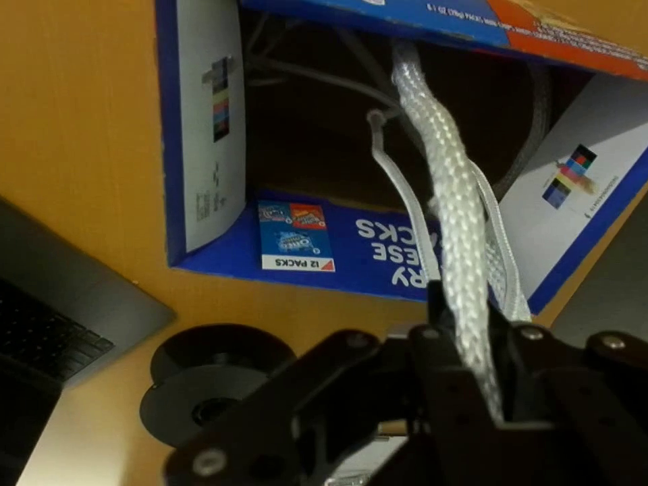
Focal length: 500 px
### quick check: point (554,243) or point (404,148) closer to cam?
point (554,243)

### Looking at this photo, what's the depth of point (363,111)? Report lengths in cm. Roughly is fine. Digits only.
45

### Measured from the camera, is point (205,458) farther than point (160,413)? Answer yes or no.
No

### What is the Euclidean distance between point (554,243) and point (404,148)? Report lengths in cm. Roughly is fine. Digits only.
19

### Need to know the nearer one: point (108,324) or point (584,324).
point (108,324)

